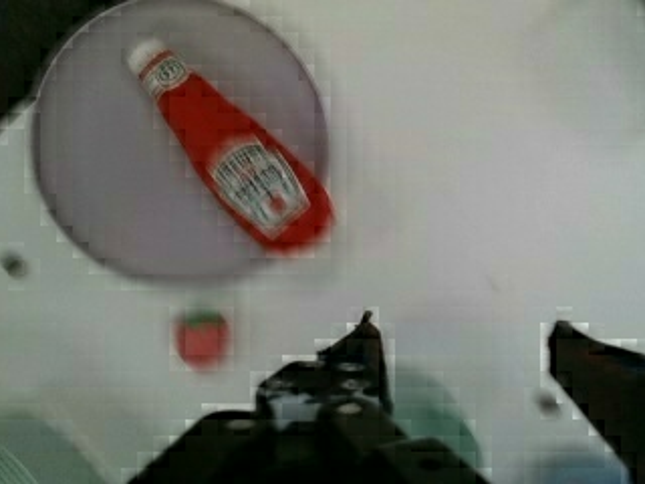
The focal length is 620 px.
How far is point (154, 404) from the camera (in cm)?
52.3
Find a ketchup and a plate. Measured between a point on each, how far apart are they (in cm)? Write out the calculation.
Ketchup: at (234, 176), depth: about 47.8 cm
Plate: at (113, 182), depth: about 50.4 cm
Difference across the image: about 10.2 cm
Depth difference = 50.4 - 47.8 = 2.6 cm
Distance = sqrt(difference across the image^2 + depth difference^2) = sqrt(10.2^2 + 2.6^2) = 10.5 cm
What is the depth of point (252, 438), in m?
0.100
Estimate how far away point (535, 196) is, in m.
0.532
